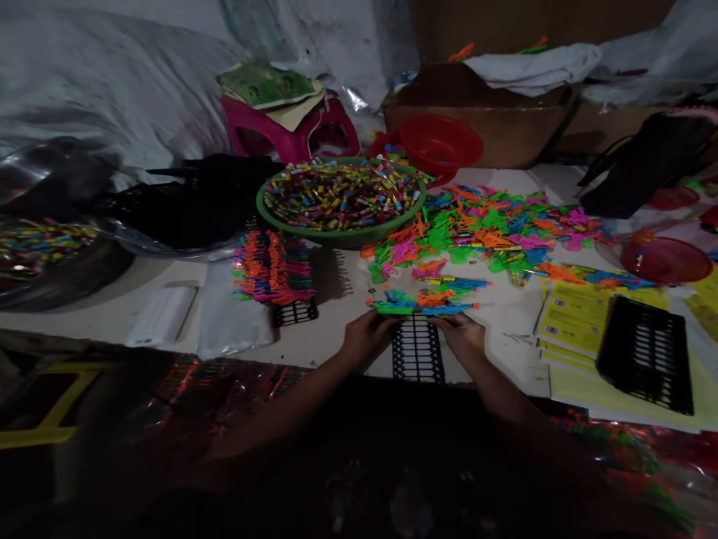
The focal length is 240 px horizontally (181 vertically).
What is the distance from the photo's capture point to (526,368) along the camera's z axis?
1.199 feet

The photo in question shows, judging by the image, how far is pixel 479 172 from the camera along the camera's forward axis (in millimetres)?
747

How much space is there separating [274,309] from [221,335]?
104 millimetres

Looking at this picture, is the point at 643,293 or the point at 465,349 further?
the point at 643,293

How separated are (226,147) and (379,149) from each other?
0.45 metres

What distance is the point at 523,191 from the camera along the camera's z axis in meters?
0.65

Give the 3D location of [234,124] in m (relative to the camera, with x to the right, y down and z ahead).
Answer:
(-0.323, -0.505, 0.675)

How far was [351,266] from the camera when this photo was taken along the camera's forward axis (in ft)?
1.82

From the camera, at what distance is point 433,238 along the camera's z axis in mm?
521

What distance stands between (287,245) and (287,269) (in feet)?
0.30

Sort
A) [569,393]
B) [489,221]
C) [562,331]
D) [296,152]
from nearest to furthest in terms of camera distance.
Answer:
[569,393]
[562,331]
[489,221]
[296,152]

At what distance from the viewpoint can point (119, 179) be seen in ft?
2.19

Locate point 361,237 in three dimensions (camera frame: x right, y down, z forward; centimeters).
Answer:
(0.7, -8.5, 47.0)

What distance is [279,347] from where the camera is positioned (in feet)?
1.50

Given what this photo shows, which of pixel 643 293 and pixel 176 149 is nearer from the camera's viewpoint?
pixel 643 293

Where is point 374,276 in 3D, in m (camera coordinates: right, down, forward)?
(0.035, 0.020, 0.521)

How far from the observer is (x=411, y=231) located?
54.7 cm

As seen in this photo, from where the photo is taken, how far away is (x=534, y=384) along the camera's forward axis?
35.0 centimetres

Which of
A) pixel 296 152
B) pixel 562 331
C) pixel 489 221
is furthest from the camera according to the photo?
pixel 296 152

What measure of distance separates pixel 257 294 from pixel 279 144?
0.51 metres

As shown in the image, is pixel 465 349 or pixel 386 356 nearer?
pixel 465 349

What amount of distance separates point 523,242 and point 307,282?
0.48m

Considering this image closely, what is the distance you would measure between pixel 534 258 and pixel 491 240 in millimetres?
107
